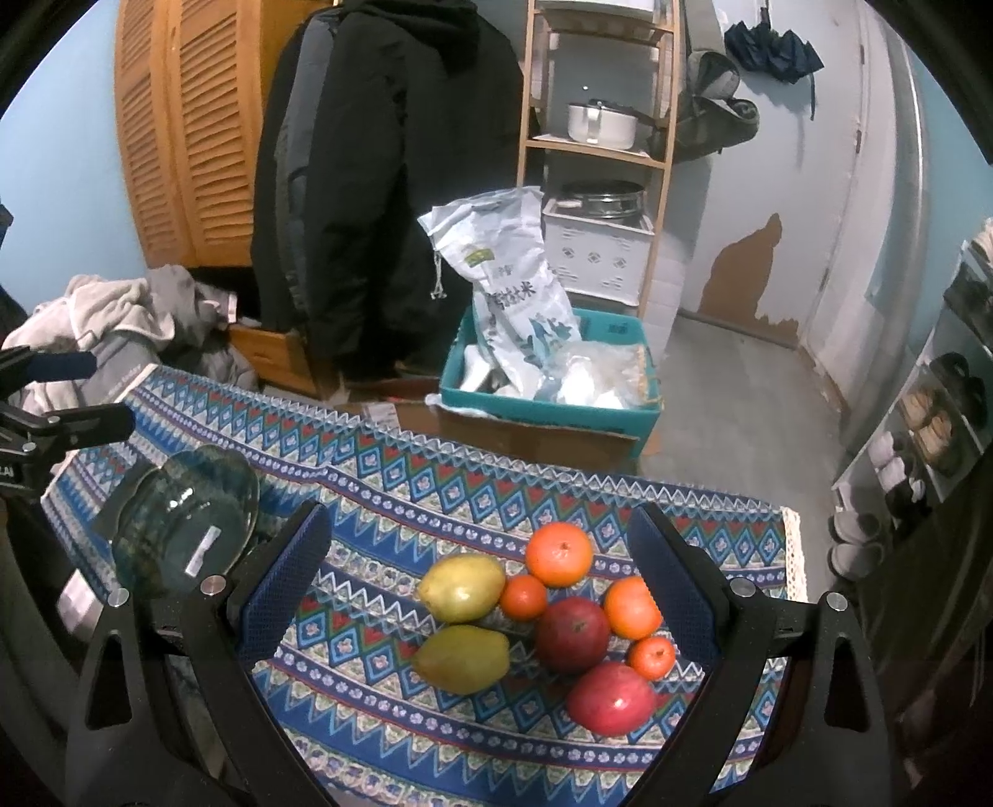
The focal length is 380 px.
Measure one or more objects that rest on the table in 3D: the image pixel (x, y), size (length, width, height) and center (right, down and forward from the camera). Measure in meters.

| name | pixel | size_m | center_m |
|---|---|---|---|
| orange fruit | [524, 598] | [0.040, 0.040, 0.027] | [0.026, 0.183, 0.327] |
| orange fruit | [558, 554] | [0.061, 0.058, 0.040] | [0.061, 0.150, 0.349] |

